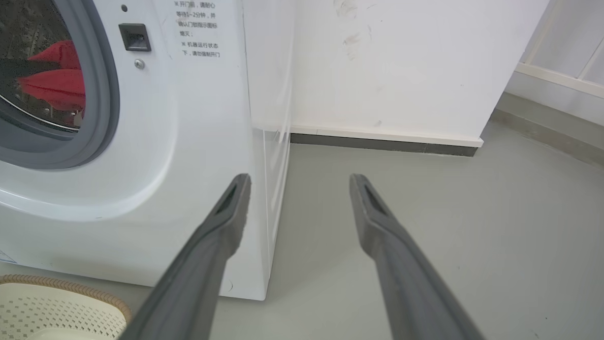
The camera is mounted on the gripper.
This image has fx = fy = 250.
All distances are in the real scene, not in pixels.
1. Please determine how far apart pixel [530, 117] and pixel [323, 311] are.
approximately 124.6 centimetres
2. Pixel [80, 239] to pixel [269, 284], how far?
approximately 35.1 centimetres
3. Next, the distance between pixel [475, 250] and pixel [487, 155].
approximately 49.3 centimetres
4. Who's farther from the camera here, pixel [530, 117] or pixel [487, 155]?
pixel [530, 117]
